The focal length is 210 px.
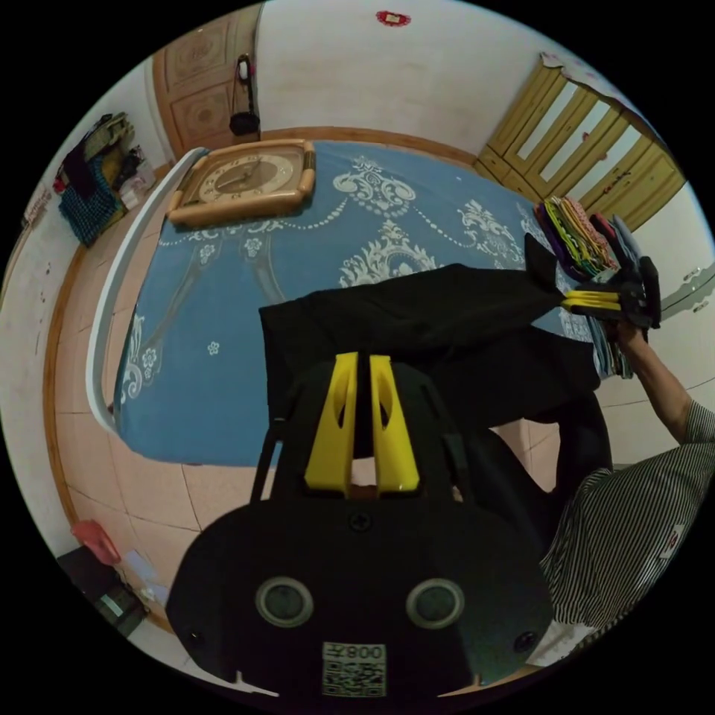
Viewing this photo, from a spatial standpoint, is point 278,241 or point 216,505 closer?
point 278,241

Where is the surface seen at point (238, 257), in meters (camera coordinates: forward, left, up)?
(0.493, 0.346, 0.304)

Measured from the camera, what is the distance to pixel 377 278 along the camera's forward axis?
557 millimetres

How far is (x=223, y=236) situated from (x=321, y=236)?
31.5cm

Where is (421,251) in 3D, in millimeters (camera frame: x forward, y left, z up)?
(610, -198, 368)

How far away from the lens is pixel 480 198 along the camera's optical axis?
77.0cm

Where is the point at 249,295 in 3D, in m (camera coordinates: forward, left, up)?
(0.478, 0.285, 0.177)

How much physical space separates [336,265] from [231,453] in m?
0.55

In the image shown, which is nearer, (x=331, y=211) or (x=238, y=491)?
(x=331, y=211)

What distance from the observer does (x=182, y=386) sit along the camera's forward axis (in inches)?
15.71

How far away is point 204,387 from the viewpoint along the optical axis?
1.351 ft

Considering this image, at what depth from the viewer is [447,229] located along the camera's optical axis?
660 millimetres

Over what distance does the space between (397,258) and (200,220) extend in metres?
0.64

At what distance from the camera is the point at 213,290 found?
460 millimetres

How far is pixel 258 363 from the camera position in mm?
449

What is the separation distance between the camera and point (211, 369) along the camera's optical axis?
0.42 metres

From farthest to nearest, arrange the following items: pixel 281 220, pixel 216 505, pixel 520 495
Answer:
pixel 216 505 > pixel 281 220 > pixel 520 495

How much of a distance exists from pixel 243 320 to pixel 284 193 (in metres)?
0.41

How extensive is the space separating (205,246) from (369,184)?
635mm

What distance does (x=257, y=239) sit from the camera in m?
0.52

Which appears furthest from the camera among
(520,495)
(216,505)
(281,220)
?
(216,505)

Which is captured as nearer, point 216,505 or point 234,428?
point 234,428

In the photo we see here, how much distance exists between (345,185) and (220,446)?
92.9 centimetres
